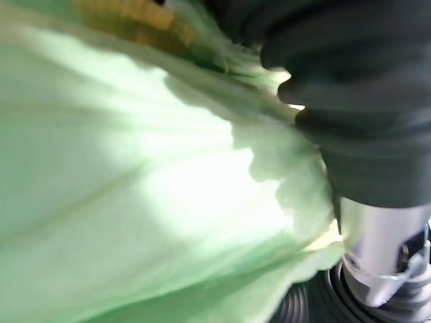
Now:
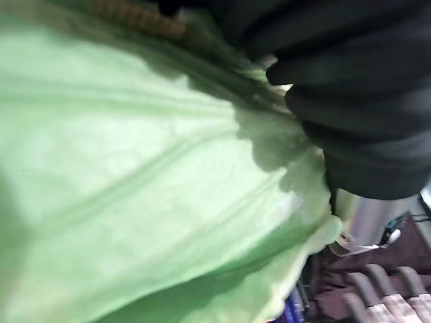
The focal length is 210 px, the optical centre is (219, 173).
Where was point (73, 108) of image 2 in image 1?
out of view
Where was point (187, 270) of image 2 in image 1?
moved
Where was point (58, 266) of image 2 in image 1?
out of view
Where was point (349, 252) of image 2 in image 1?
on the gripper
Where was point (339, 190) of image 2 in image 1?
on the gripper
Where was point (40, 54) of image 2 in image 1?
out of view
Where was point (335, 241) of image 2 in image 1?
on the gripper
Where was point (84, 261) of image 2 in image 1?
out of view
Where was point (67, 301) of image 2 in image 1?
out of view
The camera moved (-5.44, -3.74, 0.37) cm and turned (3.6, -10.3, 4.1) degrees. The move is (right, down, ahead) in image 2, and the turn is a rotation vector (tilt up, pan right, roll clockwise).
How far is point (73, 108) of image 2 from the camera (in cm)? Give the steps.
Same point in image 1: out of view, so can't triangulate
Depth ~ 5.9 cm
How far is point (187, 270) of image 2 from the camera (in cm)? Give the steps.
Same point in image 1: it moved, so can't triangulate
Depth ~ 6.9 cm
